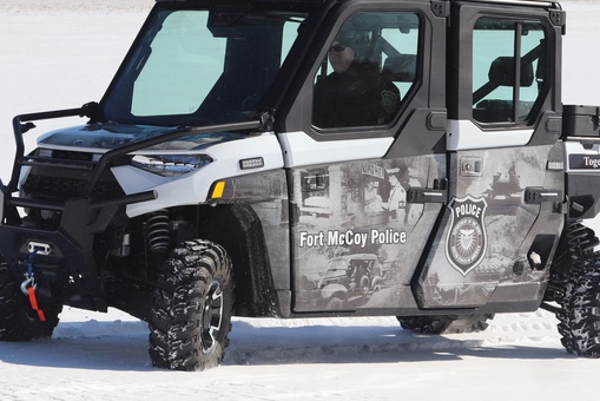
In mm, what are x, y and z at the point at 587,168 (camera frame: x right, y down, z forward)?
(1643, -186, 8555)

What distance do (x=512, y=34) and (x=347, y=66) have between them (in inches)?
44.9

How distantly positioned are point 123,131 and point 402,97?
146 centimetres

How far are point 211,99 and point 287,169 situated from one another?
0.67 metres

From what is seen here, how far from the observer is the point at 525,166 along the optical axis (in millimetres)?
8270

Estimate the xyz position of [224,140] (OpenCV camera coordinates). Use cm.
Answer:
(-36, -29, 719)

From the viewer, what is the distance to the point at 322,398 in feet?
22.3

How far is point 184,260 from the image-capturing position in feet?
23.3

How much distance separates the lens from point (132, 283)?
7.42 m

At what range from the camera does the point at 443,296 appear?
801cm

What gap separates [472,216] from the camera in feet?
26.4

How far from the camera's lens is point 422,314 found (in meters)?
7.96

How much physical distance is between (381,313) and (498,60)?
154 cm

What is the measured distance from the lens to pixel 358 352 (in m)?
8.73

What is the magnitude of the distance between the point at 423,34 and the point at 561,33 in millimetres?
1111

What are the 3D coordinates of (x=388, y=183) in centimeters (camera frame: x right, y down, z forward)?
(45, -9, 767)

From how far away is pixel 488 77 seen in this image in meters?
8.11

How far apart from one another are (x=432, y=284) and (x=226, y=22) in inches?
69.1
